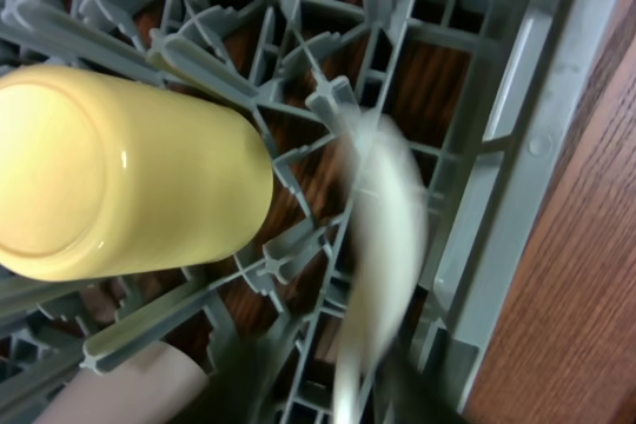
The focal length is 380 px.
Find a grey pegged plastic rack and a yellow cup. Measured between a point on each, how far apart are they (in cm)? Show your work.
Grey pegged plastic rack: pixel (491, 224), depth ≈ 9.7 cm
Yellow cup: pixel (112, 171), depth ≈ 9.3 cm
Offset across the image ≈ 9.5 cm
Depth offset = 9.7 - 9.3 = 0.4 cm
Straight-line distance = √(offset across the image² + depth offset²) = √(9.5² + 0.4²) = 9.5 cm
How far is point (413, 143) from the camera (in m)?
0.180
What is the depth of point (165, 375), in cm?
17.3
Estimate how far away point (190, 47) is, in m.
0.119
